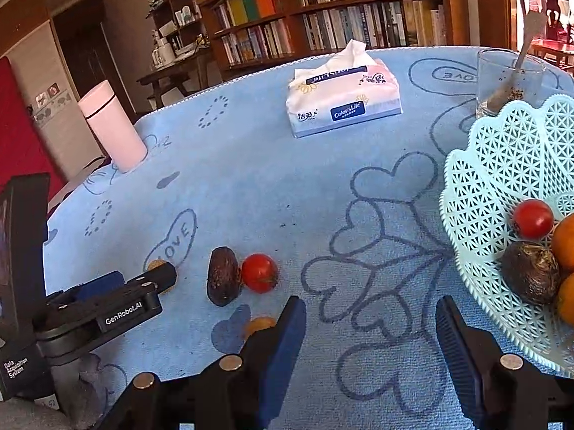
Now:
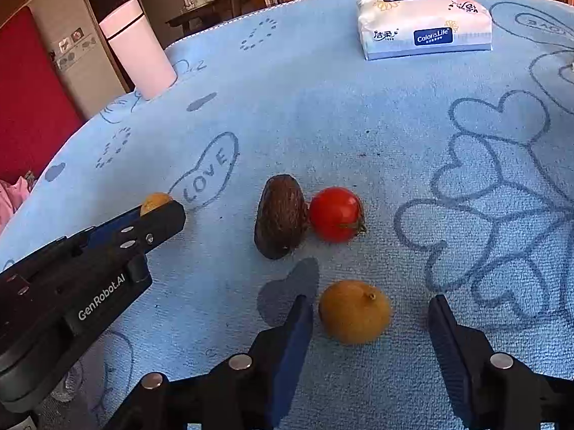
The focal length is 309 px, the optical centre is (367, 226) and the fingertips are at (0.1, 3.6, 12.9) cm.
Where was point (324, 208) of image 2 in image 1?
[249, 269]
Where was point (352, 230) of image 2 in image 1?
[269, 283]
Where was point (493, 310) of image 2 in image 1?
[366, 334]
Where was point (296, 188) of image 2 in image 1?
[230, 256]
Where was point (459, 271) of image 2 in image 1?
[343, 307]
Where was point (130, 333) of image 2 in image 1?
[124, 364]
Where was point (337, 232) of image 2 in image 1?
[260, 285]
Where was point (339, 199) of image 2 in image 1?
[259, 262]
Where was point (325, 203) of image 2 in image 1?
[249, 265]
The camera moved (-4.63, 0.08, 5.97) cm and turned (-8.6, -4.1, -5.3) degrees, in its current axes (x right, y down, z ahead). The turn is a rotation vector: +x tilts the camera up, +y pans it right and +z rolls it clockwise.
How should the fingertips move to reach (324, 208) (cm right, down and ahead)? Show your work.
Same point in image 1: (249, 269)
Lens distortion: too large to triangulate
Depth by eye: about 14.0 cm
Right of the camera = (x - centre x) * depth / focal length = (324 - 367) * 14.0 / 309 = -1.9 cm
Down from the camera = (y - centre y) * depth / focal length = (208 - 226) * 14.0 / 309 = -0.8 cm
Offset = (right, down, depth) - fingertips = (-1.9, -0.8, 14.0) - (0.1, 3.6, 12.9) = (-2.0, -4.4, 1.1) cm
Between the fingers? no
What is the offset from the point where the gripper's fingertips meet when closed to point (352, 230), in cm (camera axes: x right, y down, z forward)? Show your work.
Same point in image 1: (269, 283)
Lens distortion: too large to triangulate
Depth by eye: about 14.2 cm
Right of the camera = (x - centre x) * depth / focal length = (352 - 367) * 14.2 / 309 = -0.7 cm
Down from the camera = (y - centre y) * depth / focal length = (230 - 226) * 14.2 / 309 = 0.2 cm
Offset = (right, down, depth) - fingertips = (-0.7, 0.2, 14.2) - (0.1, 3.6, 12.9) = (-0.8, -3.4, 1.3) cm
Between the fingers? no
